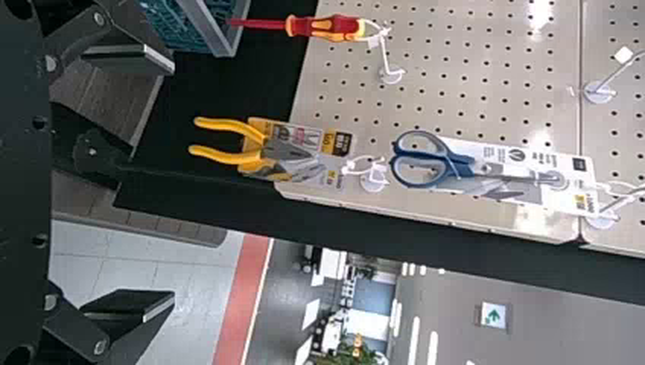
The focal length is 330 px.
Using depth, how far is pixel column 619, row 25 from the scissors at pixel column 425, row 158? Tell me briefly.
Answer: Around 15.4 inches.
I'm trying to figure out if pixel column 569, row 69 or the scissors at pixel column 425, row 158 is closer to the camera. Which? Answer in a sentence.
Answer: The scissors at pixel column 425, row 158 are closest.
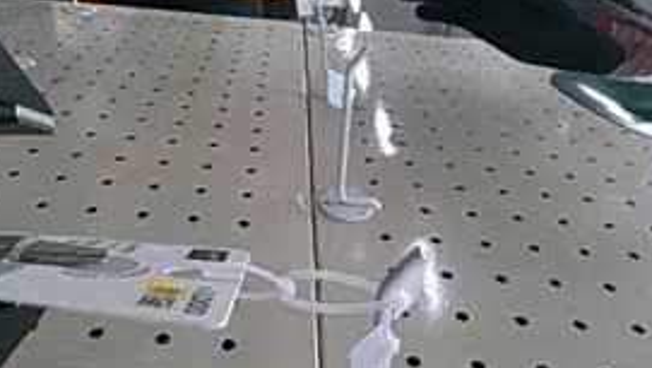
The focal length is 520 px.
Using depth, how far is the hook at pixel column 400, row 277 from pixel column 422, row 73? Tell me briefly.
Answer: Around 17.3 inches.
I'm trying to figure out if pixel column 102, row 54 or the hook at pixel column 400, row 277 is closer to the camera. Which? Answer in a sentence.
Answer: The hook at pixel column 400, row 277 is closest.
